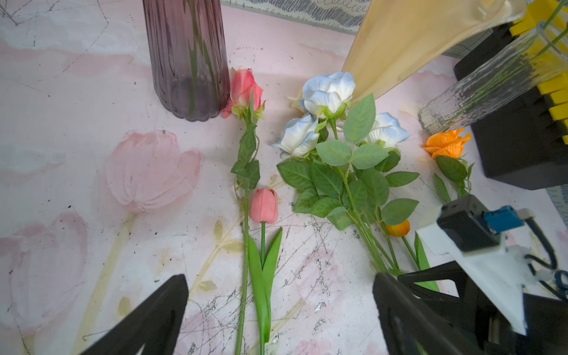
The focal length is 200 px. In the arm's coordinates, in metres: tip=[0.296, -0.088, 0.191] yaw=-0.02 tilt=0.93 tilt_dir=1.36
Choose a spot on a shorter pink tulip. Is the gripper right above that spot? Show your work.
Shorter pink tulip: pixel (264, 204)
Where the gripper would land: (245, 278)
Offset right in the picture ≈ 0.014 m
Offset up in the picture ≈ 0.078 m
Picture right, in the arm's axes = (cos(yaw), sin(yaw)) = (cos(-0.02), sin(-0.02)) = (1.000, -0.020)
Picture up, in the arm's axes = (-sin(yaw), cos(yaw)) = (0.020, 1.000)
Move = offset right × picture right + offset up × picture up = 0.014 × (1.000, -0.020) + 0.078 × (0.020, 1.000) = (0.016, 0.078) m
New position = tip + move = (0.296, -0.088) + (0.016, 0.078) = (0.312, -0.010) m
Length of the move = √(0.016² + 0.078²) = 0.080 m
Lined up (within 0.02 m)? 0.080 ≥ 0.02, so no
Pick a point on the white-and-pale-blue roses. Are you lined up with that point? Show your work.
White-and-pale-blue roses: pixel (327, 92)
Where the gripper would land: (245, 278)
Offset right in the picture ≈ 0.081 m
Offset up in the picture ≈ 0.203 m
Picture right, in the arm's axes = (cos(yaw), sin(yaw)) = (cos(-0.02), sin(-0.02)) = (1.000, -0.020)
Picture up, in the arm's axes = (-sin(yaw), cos(yaw)) = (0.020, 1.000)
Move = offset right × picture right + offset up × picture up = 0.081 × (1.000, -0.020) + 0.203 × (0.020, 1.000) = (0.085, 0.201) m
New position = tip + move = (0.296, -0.088) + (0.085, 0.201) = (0.381, 0.113) m
Length of the move = √(0.085² + 0.201²) = 0.218 m
Lined up (within 0.02 m)? 0.218 ≥ 0.02, so no
